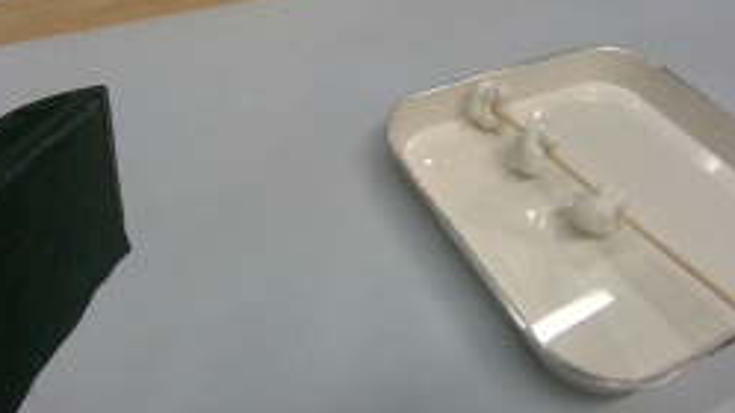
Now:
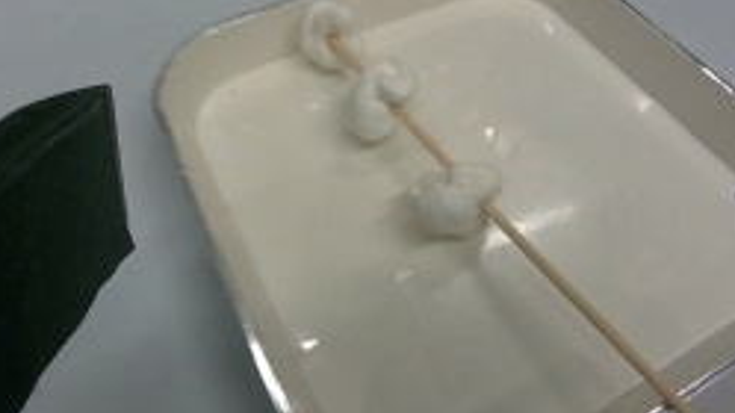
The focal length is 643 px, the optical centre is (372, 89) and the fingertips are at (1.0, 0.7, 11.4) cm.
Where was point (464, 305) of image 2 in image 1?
[606, 278]
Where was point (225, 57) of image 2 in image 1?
[421, 116]
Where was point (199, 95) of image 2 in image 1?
[404, 142]
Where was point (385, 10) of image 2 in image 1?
[523, 89]
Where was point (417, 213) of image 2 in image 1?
[572, 218]
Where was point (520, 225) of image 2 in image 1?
[646, 226]
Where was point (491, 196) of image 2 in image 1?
[624, 206]
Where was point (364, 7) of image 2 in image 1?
[512, 86]
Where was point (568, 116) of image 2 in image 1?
[661, 166]
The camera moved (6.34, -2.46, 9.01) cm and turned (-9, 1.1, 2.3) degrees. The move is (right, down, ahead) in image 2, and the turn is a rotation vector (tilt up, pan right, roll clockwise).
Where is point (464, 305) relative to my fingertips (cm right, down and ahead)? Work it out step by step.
In image 1: (606, 278)
Lens distortion: small
With the camera's turn undone = (606, 278) rotated by (9, -1.1, -2.3) degrees = (590, 163)
Parallax in y = 163 - 305 = -142 px
Pixels from centre = 163 - 89 = 74 px
Depth = (focal length * move down - pixels from centre * move ahead) / parallax = (643 * (-2.46) - 74 * 9.01) / (-142) = (-1581.78 - 666.74) / (-142) = -2248.52 / (-142) = 15.8 cm
Right of the camera = (x - centre x) * depth / focal length = (464 - 372) * 15.8 / 643 = 2.3 cm
Down from the camera = (y - centre y) * depth / focal length = (305 - 89) * 15.8 / 643 = 5.3 cm
From the fingertips = (right, down, depth) - fingertips = (2.3, 5.3, 15.8) - (1.0, 0.7, 11.4) = (1.3, 4.6, 4.4) cm
Is that point where the fingertips would close? no
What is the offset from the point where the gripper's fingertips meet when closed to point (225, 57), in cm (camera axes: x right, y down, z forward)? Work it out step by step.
In image 1: (421, 116)
Lens distortion: small
With the camera's turn undone = (421, 116) rotated by (9, -1.1, -2.3) degrees = (408, 13)
Parallax in x = 408 - 225 = 183 px
Pixels from centre = 408 - 372 = 36 px
Depth = (focal length * move right - pixels from centre * move ahead) / parallax = (643 * 6.34 - 36 * 9.01) / 183 = (4076.62 - 324.36) / 183 = 3752.26 / 183 = 20.5 cm
Right of the camera = (x - centre x) * depth / focal length = (225 - 372) * 20.5 / 643 = -4.7 cm
Down from the camera = (y - centre y) * depth / focal length = (57 - 89) * 20.5 / 643 = -1.0 cm
From the fingertips = (right, down, depth) - fingertips = (-4.7, -1.0, 20.5) - (1.0, 0.7, 11.4) = (-5.7, -1.7, 9.1) cm
Is that point where the fingertips would close? no
